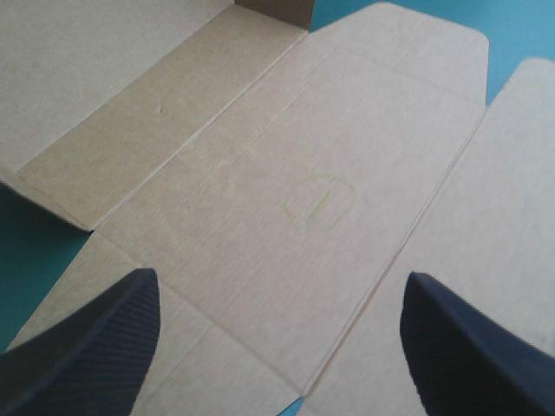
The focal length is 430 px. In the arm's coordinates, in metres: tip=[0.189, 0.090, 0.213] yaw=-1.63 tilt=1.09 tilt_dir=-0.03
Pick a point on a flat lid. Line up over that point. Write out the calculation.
Flat lid: pixel (285, 174)
Going straight down, the gripper lands: below the image
Error right in the image ≈ -0.002 m
Error up in the image ≈ 0.170 m
Image right, in the arm's axes = (cos(yaw), sin(yaw)) = (cos(-1.63), sin(-1.63)) = (-0.059, -0.998)
Image up, in the arm's axes = (-sin(yaw), cos(yaw)) = (0.998, -0.059)
Move = error right * image right + error up * image up = -0.002 * (-0.059, -0.998) + 0.170 * (0.998, -0.059) = (0.170, -0.008) m
Goal = tip + move = (0.189, 0.090) + (0.170, -0.008) = (0.359, 0.082) m
Length of the move = sqrt(0.170^2 + (-0.008)^2) = 0.170 m
Lined up to begin with (within 0.02 m)? 0.170 >= 0.02, so no
